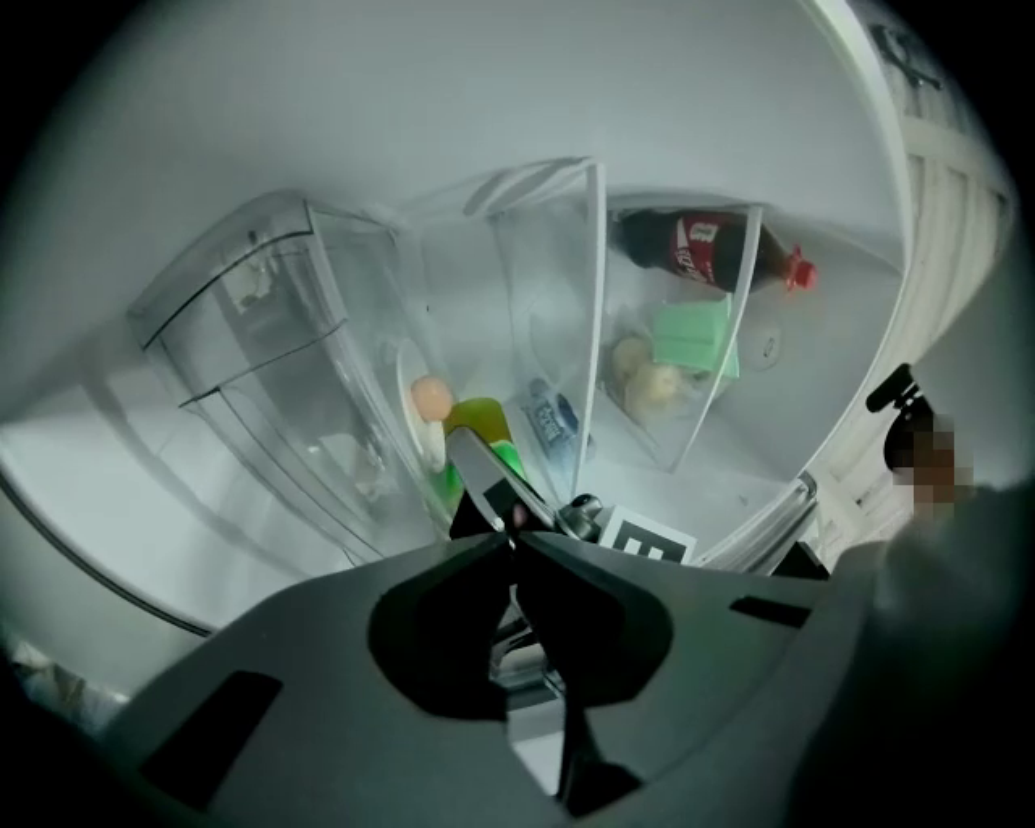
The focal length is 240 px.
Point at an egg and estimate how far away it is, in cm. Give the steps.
Location: (429, 398)
Edge pixels: (421, 376), (443, 421)
Span in the image = sqrt((443 - 421)^2 + (421 - 376)^2) = 50 px
Actual span: about 5.3 cm
Distance from the camera = focal length * actual span / span in the image = 240 * 5.3 / 50 = 25.4 cm
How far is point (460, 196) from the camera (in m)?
0.187
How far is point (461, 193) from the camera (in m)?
0.175
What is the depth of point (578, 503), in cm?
19.5
